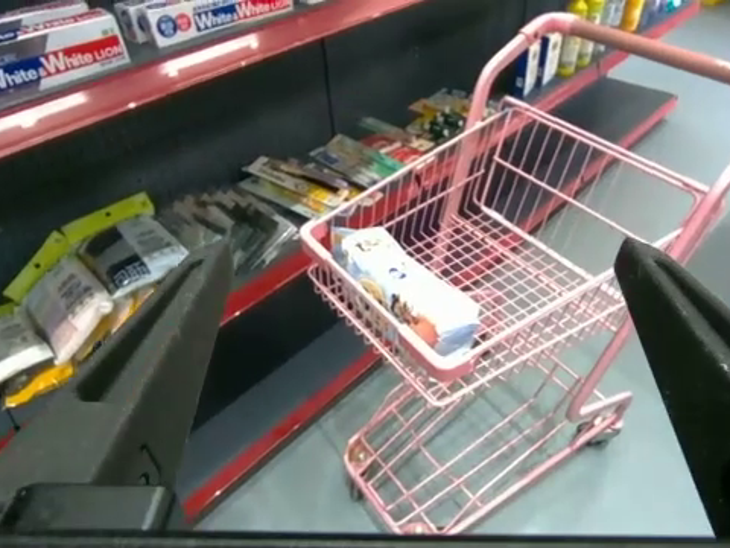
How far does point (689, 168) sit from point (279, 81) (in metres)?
1.629

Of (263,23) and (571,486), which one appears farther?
(571,486)

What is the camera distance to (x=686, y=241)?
60.8 centimetres

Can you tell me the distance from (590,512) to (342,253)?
836 millimetres

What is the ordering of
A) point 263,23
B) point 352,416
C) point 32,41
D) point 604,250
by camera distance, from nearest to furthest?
point 32,41 < point 263,23 < point 352,416 < point 604,250

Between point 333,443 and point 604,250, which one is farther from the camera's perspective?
point 604,250

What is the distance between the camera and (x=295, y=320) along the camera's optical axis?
122.9cm

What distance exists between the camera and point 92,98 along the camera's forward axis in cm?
61.5

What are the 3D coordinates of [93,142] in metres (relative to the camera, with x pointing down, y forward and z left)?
(-0.234, 0.905, 0.485)

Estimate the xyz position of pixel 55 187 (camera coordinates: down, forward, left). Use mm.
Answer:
(-152, 900, 549)

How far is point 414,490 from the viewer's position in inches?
43.45

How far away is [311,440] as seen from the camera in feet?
4.114

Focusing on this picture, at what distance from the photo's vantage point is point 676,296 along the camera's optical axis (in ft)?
0.316

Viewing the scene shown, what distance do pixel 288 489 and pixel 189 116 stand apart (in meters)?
0.855

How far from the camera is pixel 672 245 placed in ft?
2.031

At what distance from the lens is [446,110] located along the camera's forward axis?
4.341ft

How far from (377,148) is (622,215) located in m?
1.027

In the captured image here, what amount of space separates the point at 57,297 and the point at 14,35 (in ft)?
1.511

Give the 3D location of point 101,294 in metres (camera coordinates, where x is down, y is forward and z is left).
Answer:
(0.035, 0.844, 0.440)

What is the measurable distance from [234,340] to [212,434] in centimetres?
24.0

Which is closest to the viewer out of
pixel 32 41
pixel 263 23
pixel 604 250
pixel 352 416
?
pixel 32 41

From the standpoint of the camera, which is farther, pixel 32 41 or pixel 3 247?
pixel 3 247

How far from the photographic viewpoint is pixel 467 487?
3.663 feet
